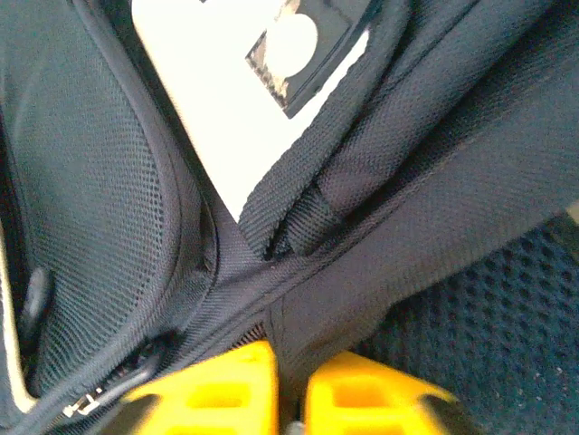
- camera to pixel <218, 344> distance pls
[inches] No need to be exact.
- ~4 inches
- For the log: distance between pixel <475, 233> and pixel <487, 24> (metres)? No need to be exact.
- ~0.05 metres
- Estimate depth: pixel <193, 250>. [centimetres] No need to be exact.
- ~11 centimetres
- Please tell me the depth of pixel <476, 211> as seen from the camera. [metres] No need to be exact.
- ~0.06 metres
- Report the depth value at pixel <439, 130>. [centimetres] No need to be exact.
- ~9 centimetres
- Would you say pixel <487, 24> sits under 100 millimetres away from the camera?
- Yes
